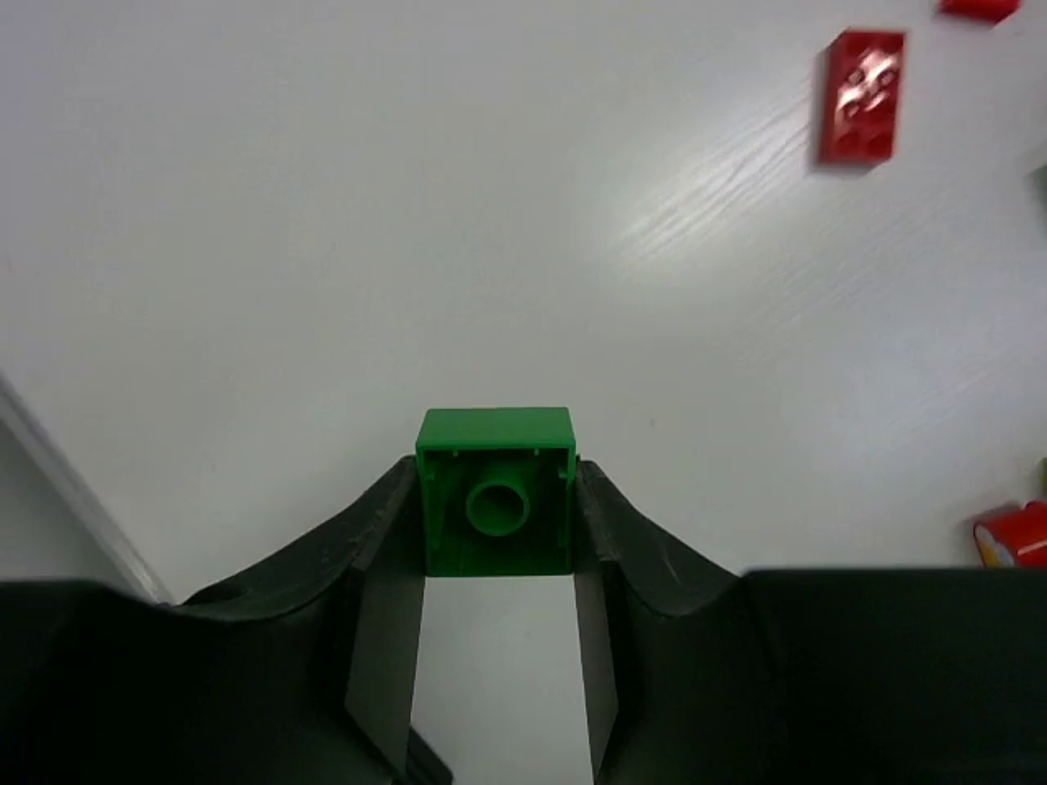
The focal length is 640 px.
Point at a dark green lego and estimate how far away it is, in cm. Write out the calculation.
Pixel: (496, 466)
Edges: (495, 409), (495, 574)
Apparent span = 574 - 409 = 165 px
Physical span ~ 3.5 cm
Depth = focal length * physical span / apparent span = 640 * 3.5 / 165 = 13.6 cm
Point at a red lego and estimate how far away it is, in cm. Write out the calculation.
Pixel: (862, 89)
Edges: (826, 93), (898, 100)
Apparent span = sqrt((898 - 826)**2 + (100 - 93)**2) = 72 px
Physical span ~ 3.5 cm
Depth = focal length * physical span / apparent span = 640 * 3.5 / 72 = 31.1 cm
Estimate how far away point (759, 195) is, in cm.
35.1
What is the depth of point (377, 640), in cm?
9.3
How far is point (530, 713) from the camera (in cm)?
38.9
